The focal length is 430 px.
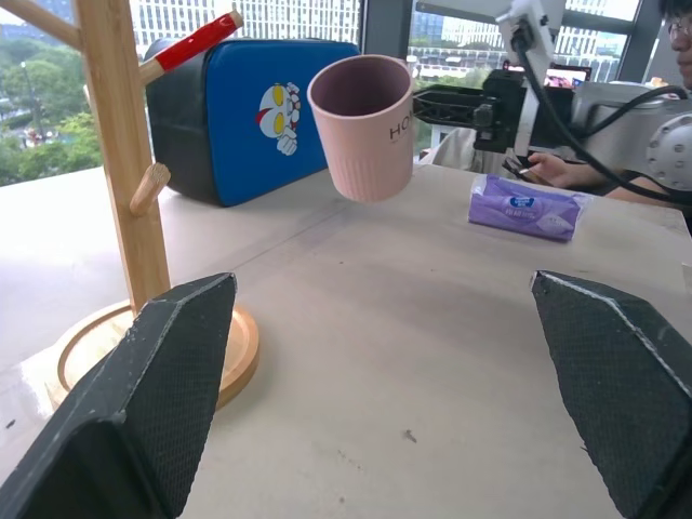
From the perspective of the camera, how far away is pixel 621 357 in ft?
0.23

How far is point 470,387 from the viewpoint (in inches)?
10.27

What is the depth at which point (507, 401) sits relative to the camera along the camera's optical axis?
25.1 cm

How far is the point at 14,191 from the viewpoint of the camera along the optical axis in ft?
1.60

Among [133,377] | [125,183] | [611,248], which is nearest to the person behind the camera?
[133,377]

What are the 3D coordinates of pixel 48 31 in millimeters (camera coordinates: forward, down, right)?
(161, -89, -115)

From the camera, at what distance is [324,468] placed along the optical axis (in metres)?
0.21

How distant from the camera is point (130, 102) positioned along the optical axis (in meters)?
0.19

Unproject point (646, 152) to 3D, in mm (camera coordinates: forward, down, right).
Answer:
(292, -76, 205)

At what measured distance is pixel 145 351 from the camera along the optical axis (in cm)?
6.4

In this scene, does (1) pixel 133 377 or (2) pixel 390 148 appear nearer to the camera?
(1) pixel 133 377

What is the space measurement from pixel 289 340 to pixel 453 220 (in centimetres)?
28.6

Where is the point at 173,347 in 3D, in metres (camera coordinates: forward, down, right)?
(0.068, 0.014, -0.028)

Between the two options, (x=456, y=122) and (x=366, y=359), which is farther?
(x=456, y=122)

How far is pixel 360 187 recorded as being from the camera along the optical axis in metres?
0.34

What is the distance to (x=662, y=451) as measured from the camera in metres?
0.06

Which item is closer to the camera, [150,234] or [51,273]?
[150,234]

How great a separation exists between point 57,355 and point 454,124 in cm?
31.6

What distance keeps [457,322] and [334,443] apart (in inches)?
5.67

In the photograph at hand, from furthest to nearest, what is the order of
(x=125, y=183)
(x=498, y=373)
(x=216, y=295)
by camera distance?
(x=498, y=373) > (x=125, y=183) > (x=216, y=295)

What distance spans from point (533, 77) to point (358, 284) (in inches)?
7.90

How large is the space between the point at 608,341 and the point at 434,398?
18.9 centimetres

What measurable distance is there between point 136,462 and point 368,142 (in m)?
0.27
